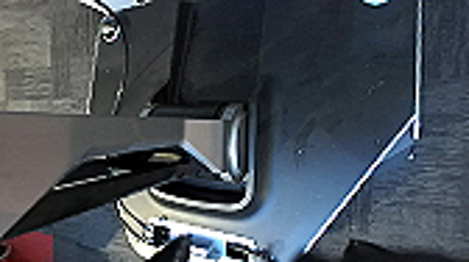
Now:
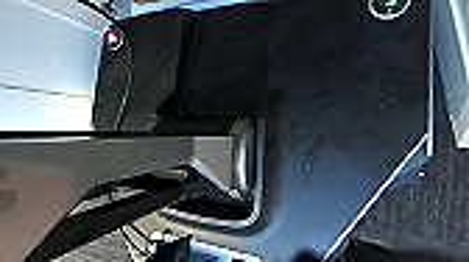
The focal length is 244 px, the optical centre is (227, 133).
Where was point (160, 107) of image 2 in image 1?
[155, 95]
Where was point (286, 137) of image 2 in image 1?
[277, 123]
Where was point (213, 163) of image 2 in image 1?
[204, 145]
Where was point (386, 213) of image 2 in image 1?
[380, 200]
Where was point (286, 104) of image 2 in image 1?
[277, 90]
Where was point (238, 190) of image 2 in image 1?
[230, 173]
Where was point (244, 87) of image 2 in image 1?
[237, 75]
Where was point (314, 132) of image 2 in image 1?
[304, 117]
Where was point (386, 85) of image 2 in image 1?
[375, 69]
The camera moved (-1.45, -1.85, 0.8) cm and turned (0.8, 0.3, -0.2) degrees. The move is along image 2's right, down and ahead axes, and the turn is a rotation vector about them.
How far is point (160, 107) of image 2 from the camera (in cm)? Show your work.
In image 1: (155, 95)
Lens distortion: small
With the camera's turn undone = (155, 95) rotated by (-0.8, -0.3, 0.2) degrees = (154, 98)
Disparity in y = 98 - 107 = -9 px, too small to triangulate
Depth by eye ≈ 50.3 cm
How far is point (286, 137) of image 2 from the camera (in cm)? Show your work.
In image 1: (277, 123)
Lens distortion: small
With the camera's turn undone = (277, 123) rotated by (-0.8, -0.3, 0.2) degrees = (276, 127)
Disparity in x = 276 - 286 = -10 px
Pixels from centre = 276 - 227 = 49 px
Depth = (focal length * move right - pixels from centre * move ahead) / disparity = (244 * (-1.45) - 49 * 0.8) / (-10) = (-353.8 - 39.2) / (-10) = -393 / (-10) = 39.3 cm
